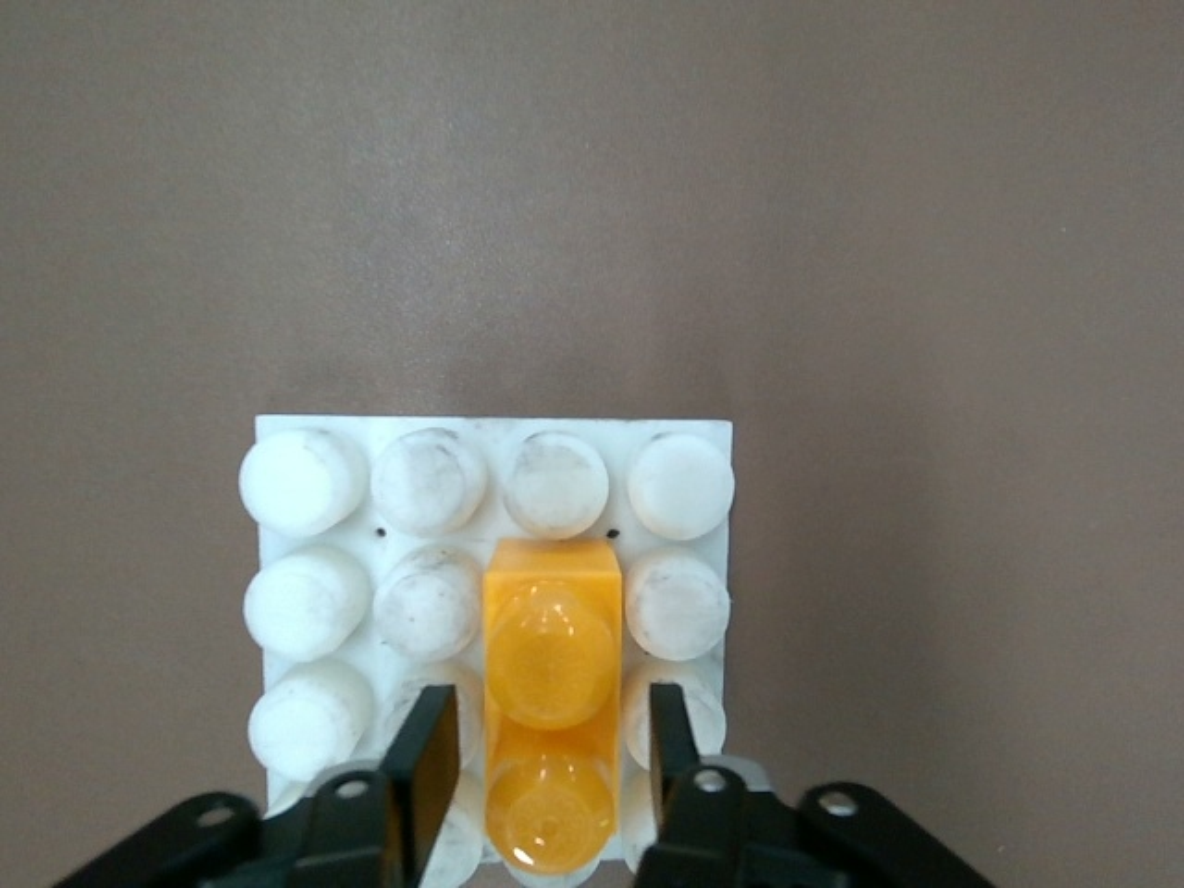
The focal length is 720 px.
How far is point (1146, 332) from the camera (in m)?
0.206
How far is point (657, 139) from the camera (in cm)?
19.4
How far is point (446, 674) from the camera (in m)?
0.186
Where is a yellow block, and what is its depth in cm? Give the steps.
Pixel: (548, 715)
Endpoints: (485, 709), (620, 707)
Apparent size = sqrt((620 - 485)^2 + (709 - 707)^2) = 135 px
Physical size: about 2.9 cm
Depth = focal length * physical size / apparent size = 720 * 2.9 / 135 = 15.5 cm
